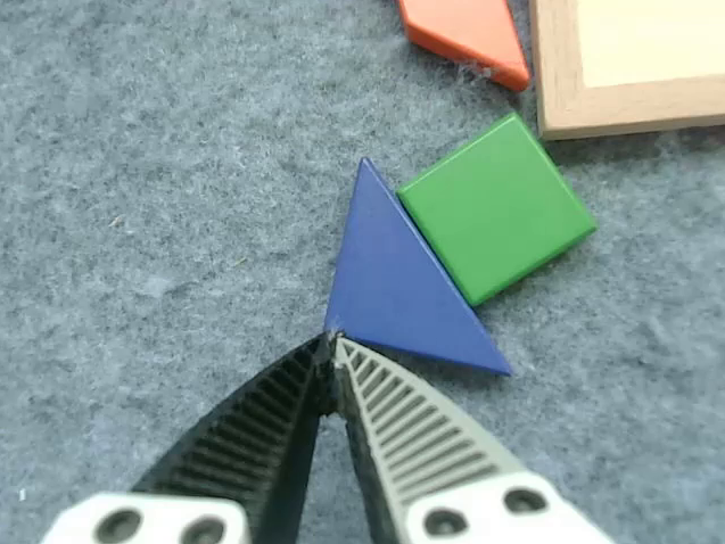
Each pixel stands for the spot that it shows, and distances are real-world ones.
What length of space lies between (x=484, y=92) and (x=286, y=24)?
60 millimetres

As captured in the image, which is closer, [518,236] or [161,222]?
[518,236]

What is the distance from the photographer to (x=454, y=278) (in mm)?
124

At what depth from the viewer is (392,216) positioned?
0.418 feet

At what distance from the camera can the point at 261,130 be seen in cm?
14.6

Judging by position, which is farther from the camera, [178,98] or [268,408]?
[178,98]

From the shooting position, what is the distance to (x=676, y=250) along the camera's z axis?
0.410ft

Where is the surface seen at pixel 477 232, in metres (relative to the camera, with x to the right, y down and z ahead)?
(0.028, -0.009, 0.124)

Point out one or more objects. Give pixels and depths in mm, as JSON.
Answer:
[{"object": "green square", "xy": [497, 208], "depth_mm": 123}, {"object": "dark blue triangle", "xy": [390, 288], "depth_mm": 126}]

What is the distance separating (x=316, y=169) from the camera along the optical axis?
14.3 cm

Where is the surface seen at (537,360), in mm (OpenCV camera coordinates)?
(44, 22, 129)

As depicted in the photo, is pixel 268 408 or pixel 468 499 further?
pixel 268 408

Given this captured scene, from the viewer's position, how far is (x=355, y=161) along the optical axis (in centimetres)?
14.1

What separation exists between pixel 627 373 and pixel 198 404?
0.367 feet

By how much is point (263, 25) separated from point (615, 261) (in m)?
0.116

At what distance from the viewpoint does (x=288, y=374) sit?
0.111m

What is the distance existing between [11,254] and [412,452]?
0.461ft

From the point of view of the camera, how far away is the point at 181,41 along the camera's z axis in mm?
153
